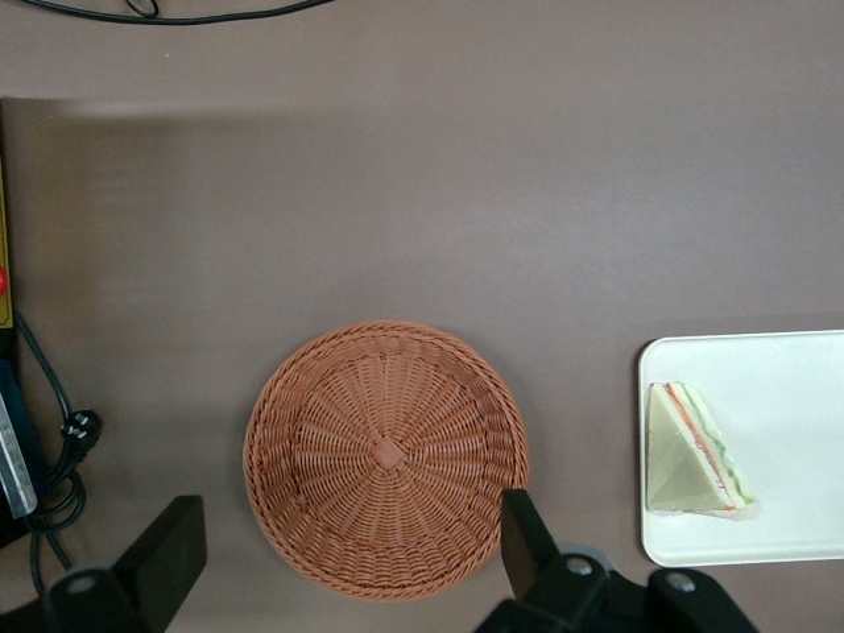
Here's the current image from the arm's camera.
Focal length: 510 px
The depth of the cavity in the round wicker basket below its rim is 4.4cm.
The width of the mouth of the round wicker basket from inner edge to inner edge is 27.2cm.
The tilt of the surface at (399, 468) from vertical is 89°.
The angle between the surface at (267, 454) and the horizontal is 57°.
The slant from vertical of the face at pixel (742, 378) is 89°.
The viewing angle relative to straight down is 1°.
